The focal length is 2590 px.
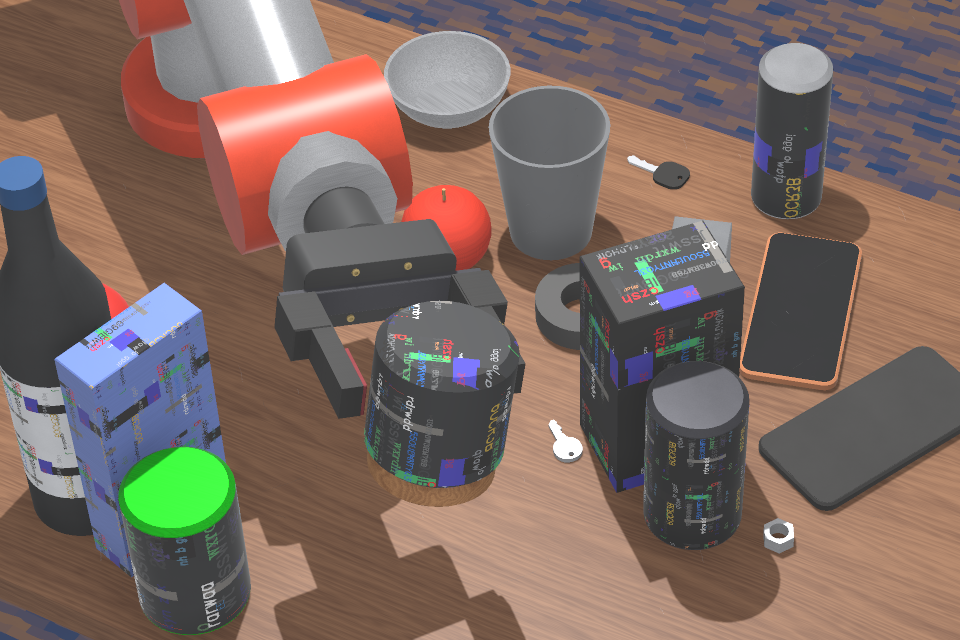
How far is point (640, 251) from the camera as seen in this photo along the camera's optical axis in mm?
1682

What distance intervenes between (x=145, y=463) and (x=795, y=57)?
56.2 cm

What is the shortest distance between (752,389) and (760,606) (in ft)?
0.623

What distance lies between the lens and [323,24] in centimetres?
210.8

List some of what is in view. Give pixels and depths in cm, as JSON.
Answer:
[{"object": "can", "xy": [185, 540], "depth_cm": 161.5}, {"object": "key", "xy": [664, 172], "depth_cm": 197.2}]

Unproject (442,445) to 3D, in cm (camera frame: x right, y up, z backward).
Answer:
(-2.1, -7.2, -148.6)

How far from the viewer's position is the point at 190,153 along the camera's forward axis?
78.55 inches

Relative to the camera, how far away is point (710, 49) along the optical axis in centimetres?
320.5

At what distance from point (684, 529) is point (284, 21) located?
0.426m

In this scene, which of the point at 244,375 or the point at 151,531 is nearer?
the point at 151,531

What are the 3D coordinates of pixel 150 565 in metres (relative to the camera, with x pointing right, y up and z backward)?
(-0.208, -0.155, -1.640)

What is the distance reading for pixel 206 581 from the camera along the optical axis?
165.0 centimetres

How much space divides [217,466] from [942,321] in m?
0.551

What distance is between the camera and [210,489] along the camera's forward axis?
163.2 centimetres

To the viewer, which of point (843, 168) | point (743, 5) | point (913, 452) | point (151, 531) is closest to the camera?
point (151, 531)

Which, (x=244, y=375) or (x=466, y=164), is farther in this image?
(x=466, y=164)

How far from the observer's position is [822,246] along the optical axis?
190.5 cm

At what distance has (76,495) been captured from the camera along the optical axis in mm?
1719
